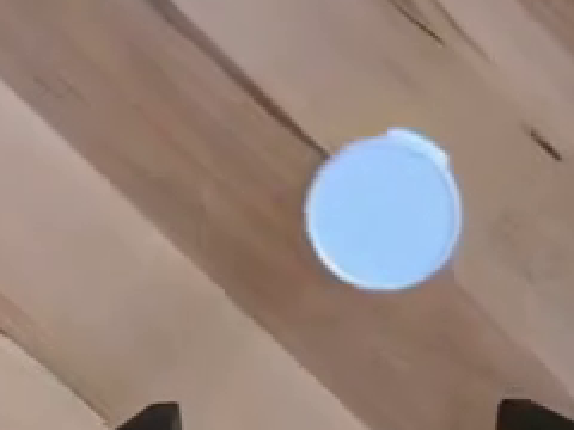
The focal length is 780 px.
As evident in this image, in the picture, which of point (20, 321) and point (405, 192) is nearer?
point (405, 192)

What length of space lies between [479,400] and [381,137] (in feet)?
0.241

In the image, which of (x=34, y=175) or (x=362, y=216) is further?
(x=34, y=175)

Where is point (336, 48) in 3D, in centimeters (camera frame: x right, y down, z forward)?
(1.2, -3.9, 19.0)

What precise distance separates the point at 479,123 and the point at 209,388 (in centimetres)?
9.8

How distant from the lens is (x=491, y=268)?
195 millimetres

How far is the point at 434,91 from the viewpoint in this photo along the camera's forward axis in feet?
0.623

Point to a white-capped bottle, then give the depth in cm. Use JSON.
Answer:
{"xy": [383, 211], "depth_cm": 13.4}

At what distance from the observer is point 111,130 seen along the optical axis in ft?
0.654

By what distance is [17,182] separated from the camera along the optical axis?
0.669 feet

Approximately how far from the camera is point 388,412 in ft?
0.669

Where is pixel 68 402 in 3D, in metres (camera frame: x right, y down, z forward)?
(-0.062, 0.053, 0.213)

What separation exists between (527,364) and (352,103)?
0.264ft

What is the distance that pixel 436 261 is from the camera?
13.4 cm

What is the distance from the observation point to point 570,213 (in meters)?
0.191

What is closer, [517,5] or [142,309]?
[517,5]

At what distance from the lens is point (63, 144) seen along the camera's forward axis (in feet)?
0.660

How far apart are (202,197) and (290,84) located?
0.117 ft
